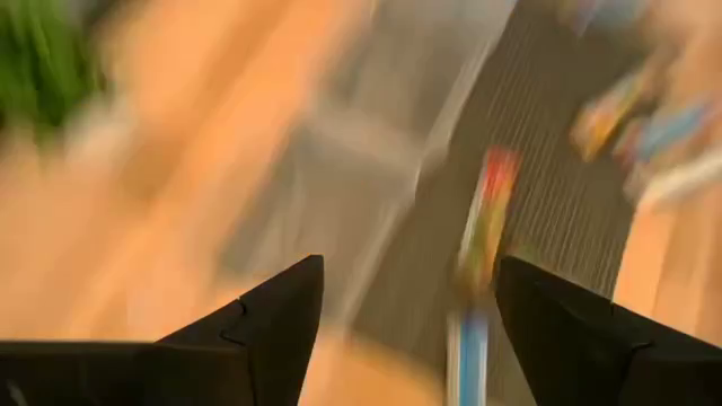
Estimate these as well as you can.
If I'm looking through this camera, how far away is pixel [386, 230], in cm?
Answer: From where the picture was taken, pixel [386, 230] is about 33.7 centimeters away.
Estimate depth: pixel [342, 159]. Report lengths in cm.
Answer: The estimated depth of pixel [342, 159] from the camera is 34.6 centimeters.
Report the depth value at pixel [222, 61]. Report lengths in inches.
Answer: Pixel [222, 61] appears at a camera distance of 13.9 inches.
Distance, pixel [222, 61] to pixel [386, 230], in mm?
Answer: From pixel [222, 61] to pixel [386, 230] it is 227 millimeters.
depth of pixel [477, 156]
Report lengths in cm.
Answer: The camera sees pixel [477, 156] at a depth of 36.5 centimeters.
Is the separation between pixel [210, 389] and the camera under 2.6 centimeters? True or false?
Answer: false
